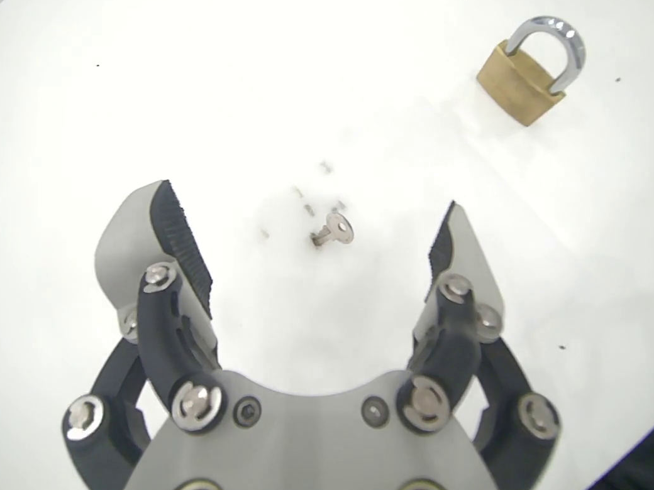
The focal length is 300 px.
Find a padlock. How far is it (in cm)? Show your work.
Position in the image: (512, 76)
Edge pixels: (498, 103), (573, 28)
Size in the image = √((573 − 498)² + (103 − 28)²) = 106 px
Actual size ≈ 5.7 cm
Distance = focal length × actual size / size in the image = 300 × 5.7 / 106 = 16.1 cm
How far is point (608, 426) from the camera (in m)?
0.149
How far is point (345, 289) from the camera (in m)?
0.178
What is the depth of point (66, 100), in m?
0.233
